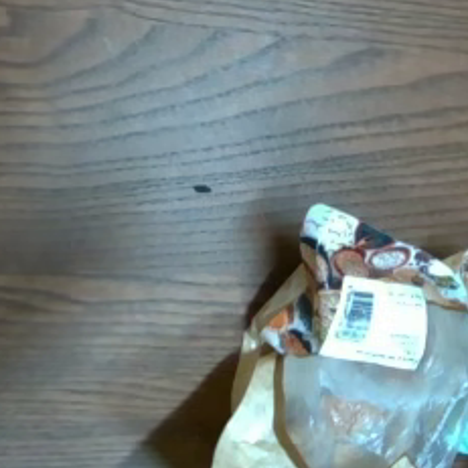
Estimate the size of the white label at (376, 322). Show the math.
Real size ~ 3.7 cm
Edge pixels: (370, 361), (384, 281)
Size in pixels = sqrt((384 - 370)**2 + (361 - 281)**2) = 81 px
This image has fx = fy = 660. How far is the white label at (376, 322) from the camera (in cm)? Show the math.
Distance from the camera = focal length * real size / size in pixels = 660 * 3.7 / 81 = 30.1 cm
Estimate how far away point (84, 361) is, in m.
0.317
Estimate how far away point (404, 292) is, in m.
0.297
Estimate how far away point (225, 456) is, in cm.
28.0
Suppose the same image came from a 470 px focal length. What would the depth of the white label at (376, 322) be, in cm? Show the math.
Distance from the camera = focal length * real size / size in pixels = 470 * 3.7 / 81 = 21.5 cm
